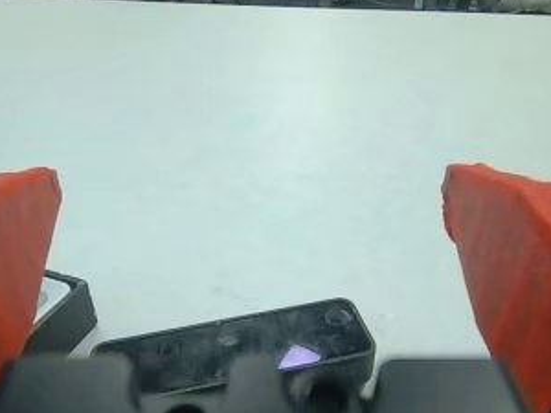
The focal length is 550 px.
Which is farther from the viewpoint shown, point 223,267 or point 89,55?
point 89,55

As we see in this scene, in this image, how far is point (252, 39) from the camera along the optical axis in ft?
1.789

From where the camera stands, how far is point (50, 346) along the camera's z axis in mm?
184

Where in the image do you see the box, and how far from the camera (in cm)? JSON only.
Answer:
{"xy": [56, 301], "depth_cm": 18.6}

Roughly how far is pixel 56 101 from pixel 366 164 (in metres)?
0.253

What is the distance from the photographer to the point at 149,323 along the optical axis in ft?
0.673

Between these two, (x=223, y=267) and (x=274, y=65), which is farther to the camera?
(x=274, y=65)

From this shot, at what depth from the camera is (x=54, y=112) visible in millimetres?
401

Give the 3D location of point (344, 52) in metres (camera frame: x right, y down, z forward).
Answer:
(0.061, -0.137, 0.499)

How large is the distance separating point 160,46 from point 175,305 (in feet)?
1.271

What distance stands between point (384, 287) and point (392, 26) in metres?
0.410

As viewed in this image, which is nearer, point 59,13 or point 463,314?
point 463,314

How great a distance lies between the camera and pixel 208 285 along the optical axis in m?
0.224

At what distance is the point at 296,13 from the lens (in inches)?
24.88

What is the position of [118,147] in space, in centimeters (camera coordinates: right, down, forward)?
(-9.9, -3.7, 34.3)

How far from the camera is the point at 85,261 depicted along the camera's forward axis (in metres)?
0.241

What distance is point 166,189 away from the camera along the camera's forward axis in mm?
295

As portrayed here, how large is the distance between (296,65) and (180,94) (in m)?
0.108
